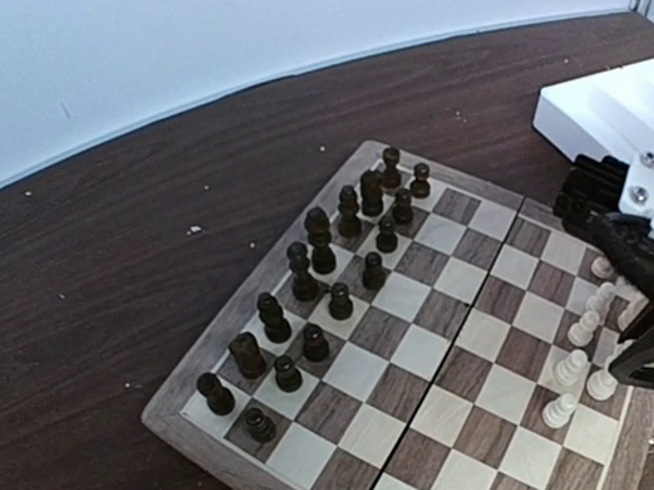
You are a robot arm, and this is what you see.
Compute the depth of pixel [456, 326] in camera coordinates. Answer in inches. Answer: 12.1
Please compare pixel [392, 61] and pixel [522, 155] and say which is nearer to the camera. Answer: pixel [522, 155]
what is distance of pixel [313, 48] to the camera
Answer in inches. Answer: 22.2
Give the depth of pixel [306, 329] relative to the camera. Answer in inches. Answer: 11.3
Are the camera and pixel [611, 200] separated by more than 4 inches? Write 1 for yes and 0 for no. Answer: 1
